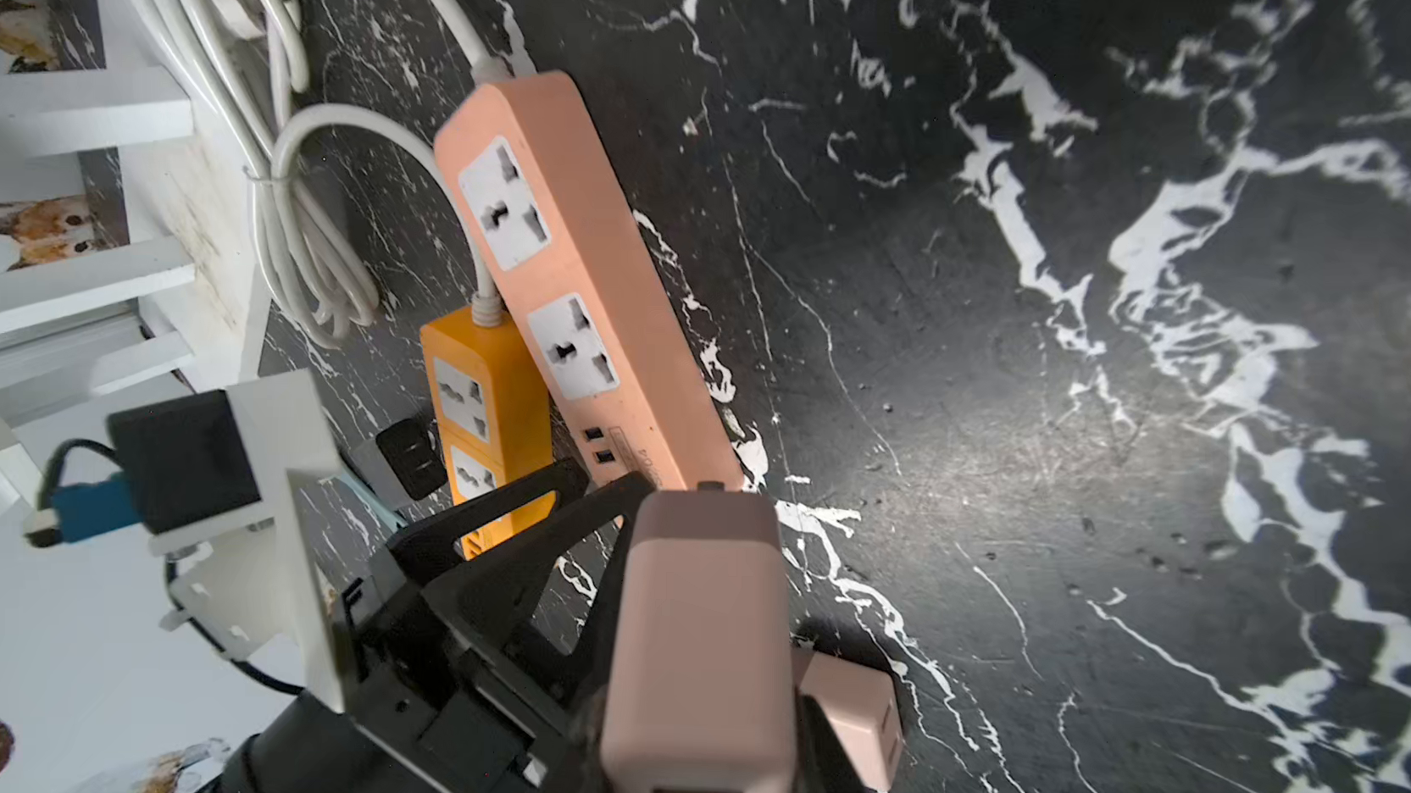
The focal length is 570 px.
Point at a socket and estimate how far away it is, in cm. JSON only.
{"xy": [584, 270], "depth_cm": 18.3}
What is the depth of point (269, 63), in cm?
25.6
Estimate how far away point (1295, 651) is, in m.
0.144
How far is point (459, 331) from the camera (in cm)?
24.9
